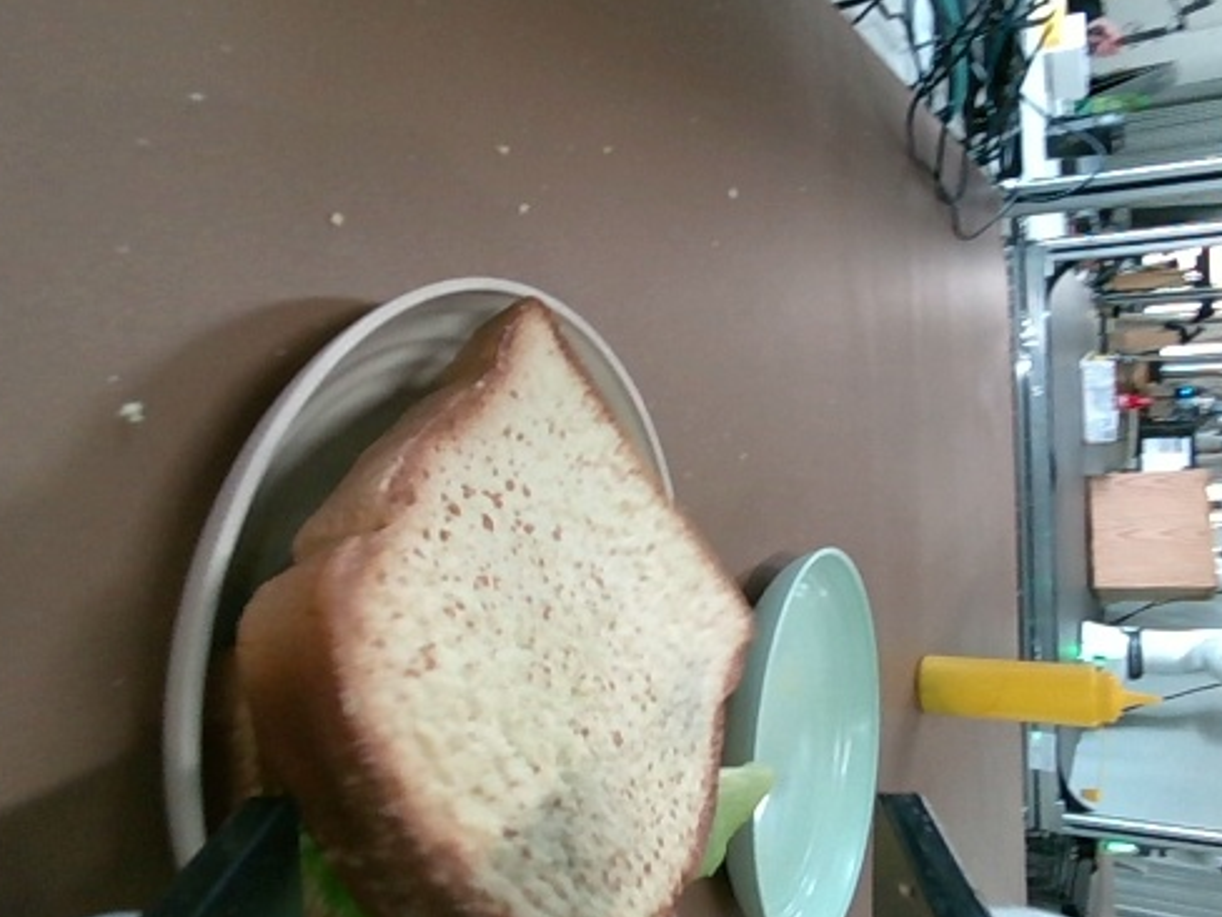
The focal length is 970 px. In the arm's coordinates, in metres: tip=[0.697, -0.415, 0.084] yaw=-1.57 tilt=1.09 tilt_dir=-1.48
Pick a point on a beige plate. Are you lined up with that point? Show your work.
Beige plate: at (246, 514)
Where the gripper would land if it went straight down: (522, 800)
Offset right in the image ~ -0.001 m
Offset up in the image ~ 0.049 m
Image right, in the arm's axes = (cos(yaw), sin(yaw)) = (cos(-1.57), sin(-1.57)) = (0.001, -1.000)
Image up, in the arm's axes = (-sin(yaw), cos(yaw)) = (1.000, 0.001)
Move = offset right * image right + offset up * image up = -0.001 * (0.001, -1.000) + 0.049 * (1.000, 0.001) = (0.049, 0.001) m
Goal = tip + move = (0.697, -0.415) + (0.049, 0.001) = (0.746, -0.414) m
Length of the move = sqrt(0.049**2 + 0.001**2) = 0.049 m
Lined up (within 0.02 m)? 0.049 >= 0.02, so no
